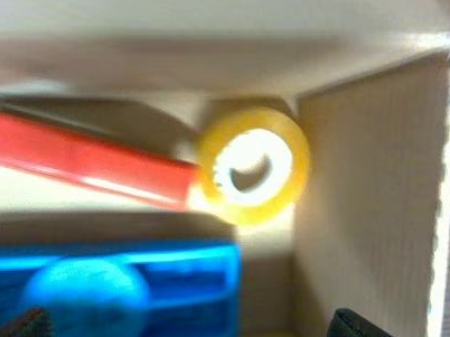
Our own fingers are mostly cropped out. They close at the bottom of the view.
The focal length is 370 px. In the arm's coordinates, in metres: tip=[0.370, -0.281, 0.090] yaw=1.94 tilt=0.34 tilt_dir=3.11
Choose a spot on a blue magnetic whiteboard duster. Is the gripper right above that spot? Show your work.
Blue magnetic whiteboard duster: at (138, 298)
Spot straight below the gripper: (161, 246)
Offset right in the image ≈ -0.012 m
Offset up in the image ≈ -0.022 m
Image right, in the arm's axes = (cos(yaw), sin(yaw)) = (cos(1.94), sin(1.94)) = (-0.361, 0.933)
Image up, in the arm's axes = (-sin(yaw), cos(yaw)) = (-0.933, -0.361)
Move = offset right × image right + offset up × image up = -0.012 × (-0.361, 0.933) + (-0.022) × (-0.933, -0.361) = (0.025, -0.003) m
Goal = tip + move = (0.370, -0.281) + (0.025, -0.003) = (0.395, -0.284) m
Length of the move = √(0.025² + (-0.003)²) = 0.025 m
Lined up (within 0.02 m)? 0.025 ≥ 0.02, so no
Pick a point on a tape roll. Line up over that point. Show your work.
Tape roll: at (255, 132)
Spot straight below the gripper: (161, 246)
Offset right in the image ≈ 0.042 m
Offset up in the image ≈ 0.054 m
Image right, in the arm's axes = (cos(yaw), sin(yaw)) = (cos(1.94), sin(1.94)) = (-0.361, 0.933)
Image up, in the arm's axes = (-sin(yaw), cos(yaw)) = (-0.933, -0.361)
Move = offset right × image right + offset up × image up = 0.042 × (-0.361, 0.933) + 0.054 × (-0.933, -0.361) = (-0.066, 0.020) m
Goal = tip + move = (0.370, -0.281) + (-0.066, 0.020) = (0.304, -0.261) m
Length of the move = √((-0.066)² + 0.020²) = 0.069 m
Lined up before the move (within 0.02 m)? 0.069 ≥ 0.02, so no
